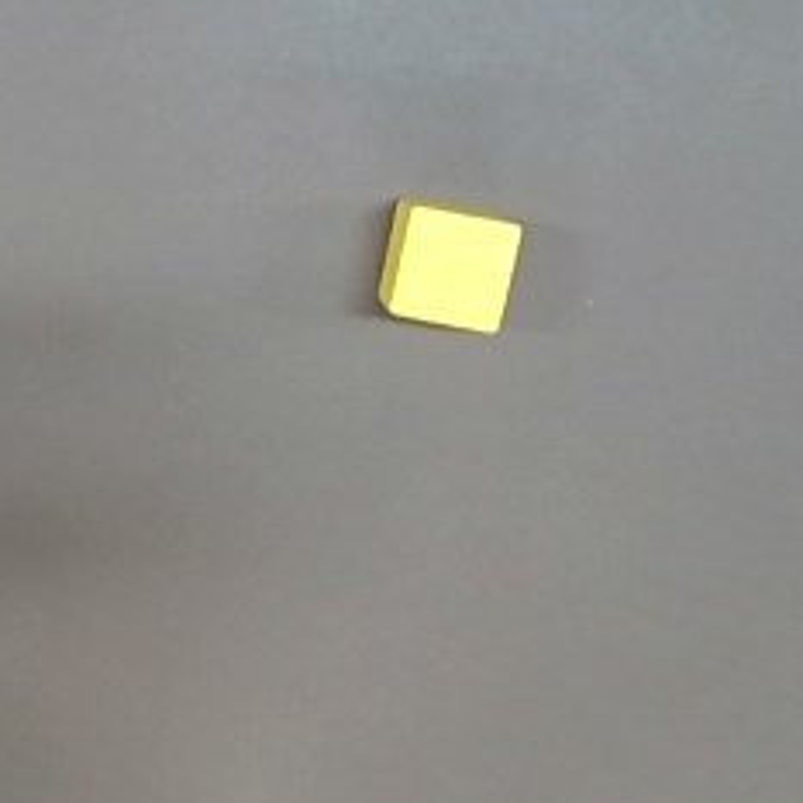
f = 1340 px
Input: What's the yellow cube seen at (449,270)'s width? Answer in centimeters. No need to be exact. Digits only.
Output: 6
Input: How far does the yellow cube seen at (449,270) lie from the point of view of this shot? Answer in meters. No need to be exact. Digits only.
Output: 0.58
